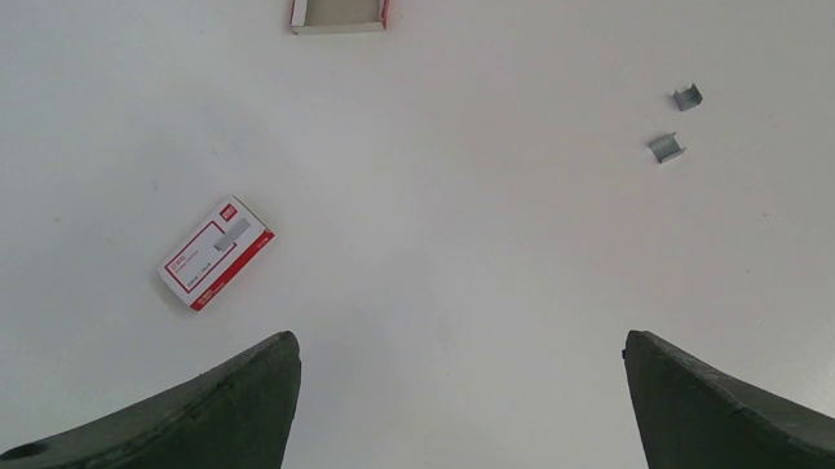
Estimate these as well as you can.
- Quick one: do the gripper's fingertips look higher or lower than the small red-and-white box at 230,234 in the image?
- lower
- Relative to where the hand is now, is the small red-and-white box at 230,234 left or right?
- left
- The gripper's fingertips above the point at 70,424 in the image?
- yes
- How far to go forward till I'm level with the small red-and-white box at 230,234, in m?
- 0.167m
